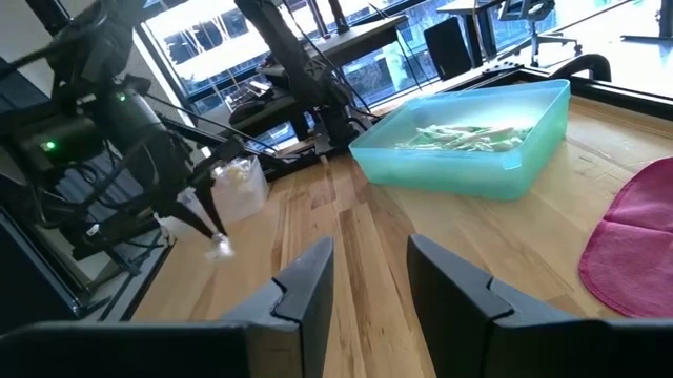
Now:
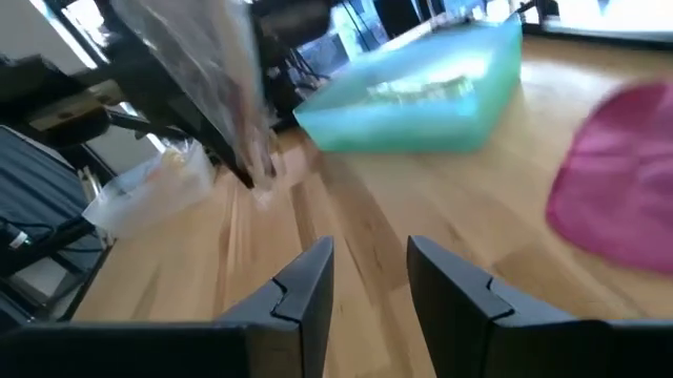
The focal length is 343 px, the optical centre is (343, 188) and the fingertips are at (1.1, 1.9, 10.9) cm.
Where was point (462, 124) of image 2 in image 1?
[505, 175]
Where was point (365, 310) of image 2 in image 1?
[404, 334]
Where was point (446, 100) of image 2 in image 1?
[493, 154]
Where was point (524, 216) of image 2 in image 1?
[557, 270]
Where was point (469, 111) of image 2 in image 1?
[513, 166]
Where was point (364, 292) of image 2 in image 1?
[403, 317]
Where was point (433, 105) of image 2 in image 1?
[481, 157]
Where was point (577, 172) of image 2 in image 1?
[613, 235]
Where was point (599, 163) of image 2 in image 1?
[634, 229]
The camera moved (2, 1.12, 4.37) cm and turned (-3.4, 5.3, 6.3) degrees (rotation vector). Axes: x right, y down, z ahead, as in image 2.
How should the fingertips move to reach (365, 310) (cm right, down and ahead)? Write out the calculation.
Match in image 1: (404, 334)
Lens distortion: small
Without the rotation = (404, 334) rotated by (3.4, -5.3, -6.3) degrees = (385, 303)
Disparity in x = 385 − 365 = 20 px
Pixels from centre = 385 − 343 = 42 px
Depth = (focal length × move right − pixels from centre × move ahead) / disparity = (343 × 2 − 42 × 4.37) / 20 = (686 − 183.54) / 20 = 502.46 / 20 = 25.1 cm
Right of the camera = (x − centre x) × depth / focal length = (365 − 343) × 25.1 / 343 = 1.6 cm
Down from the camera = (y − centre y) × depth / focal length = (310 − 188) × 25.1 / 343 = 8.9 cm
Offset = (right, down, depth) − fingertips = (1.6, 8.9, 25.1) − (1.1, 1.9, 10.9) = (0.5, 7.0, 14.2) cm
Between the fingers? no
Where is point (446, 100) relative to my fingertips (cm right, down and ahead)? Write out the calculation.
Match in image 1: (493, 154)
Lens distortion: small
Without the rotation = (493, 154) rotated by (3.4, -5.3, -6.3) degrees = (452, 121)
Disparity in y = 121 − 100 = 21 px
Pixels from centre = 121 − 188 = -67 px
Depth = (focal length × move down − pixels from centre × move ahead) / disparity = (343 × 1.12 − (-67) × 4.37) / 21 = (384.16 − (-292.79)) / 21 = 676.95 / 21 = 32.2 cm
Right of the camera = (x − centre x) × depth / focal length = (446 − 343) × 32.2 / 343 = 9.7 cm
Down from the camera = (y − centre y) × depth / focal length = (100 − 188) × 32.2 / 343 = -8.3 cm
Offset = (right, down, depth) − fingertips = (9.7, -8.3, 32.2) − (1.1, 1.9, 10.9) = (8.6, -10.2, 21.3) cm
Between the fingers? no
